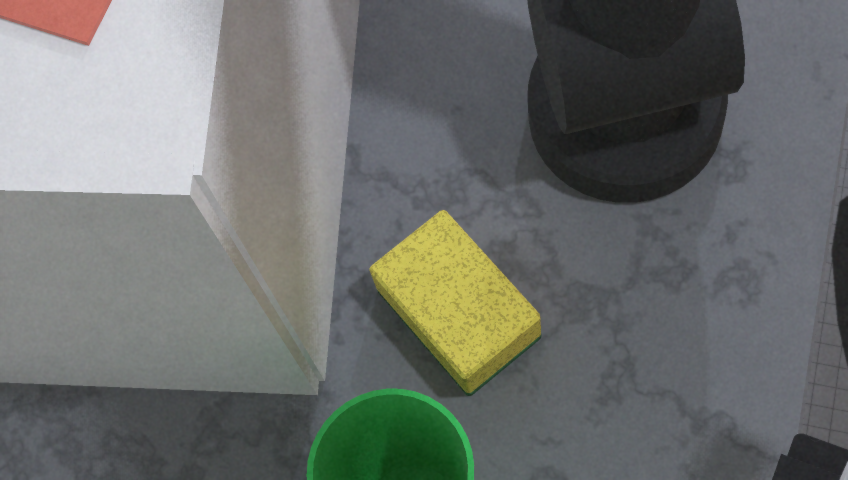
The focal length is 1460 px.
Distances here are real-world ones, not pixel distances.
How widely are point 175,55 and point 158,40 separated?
0.010m

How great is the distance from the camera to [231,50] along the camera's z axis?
0.597m

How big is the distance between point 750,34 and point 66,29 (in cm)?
46.2

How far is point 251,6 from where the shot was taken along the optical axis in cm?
63.0

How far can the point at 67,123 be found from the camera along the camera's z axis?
56.9cm

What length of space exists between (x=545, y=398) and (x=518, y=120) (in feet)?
0.569

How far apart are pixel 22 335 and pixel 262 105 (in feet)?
0.658

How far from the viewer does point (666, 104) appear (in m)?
0.771

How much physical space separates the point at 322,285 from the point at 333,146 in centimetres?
8.3

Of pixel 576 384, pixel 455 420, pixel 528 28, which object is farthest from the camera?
pixel 528 28

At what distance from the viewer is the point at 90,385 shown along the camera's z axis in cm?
84.8

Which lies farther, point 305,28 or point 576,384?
point 576,384

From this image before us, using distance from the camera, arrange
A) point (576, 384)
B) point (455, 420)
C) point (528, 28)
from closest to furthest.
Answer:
1. point (455, 420)
2. point (576, 384)
3. point (528, 28)

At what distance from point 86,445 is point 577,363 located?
0.934 ft

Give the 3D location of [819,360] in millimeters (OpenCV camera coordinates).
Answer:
(479, 146, 1766)

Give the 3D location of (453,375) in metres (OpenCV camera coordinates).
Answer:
(0.016, 0.076, 0.814)

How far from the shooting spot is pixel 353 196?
87.6 centimetres

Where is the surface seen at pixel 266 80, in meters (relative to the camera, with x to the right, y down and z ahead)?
(-0.072, -0.072, 0.663)

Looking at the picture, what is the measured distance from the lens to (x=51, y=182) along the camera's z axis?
1.838 ft

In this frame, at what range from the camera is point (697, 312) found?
831mm

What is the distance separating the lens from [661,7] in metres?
0.701

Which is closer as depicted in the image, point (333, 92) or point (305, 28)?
point (305, 28)

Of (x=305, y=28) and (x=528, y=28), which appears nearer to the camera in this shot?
(x=305, y=28)
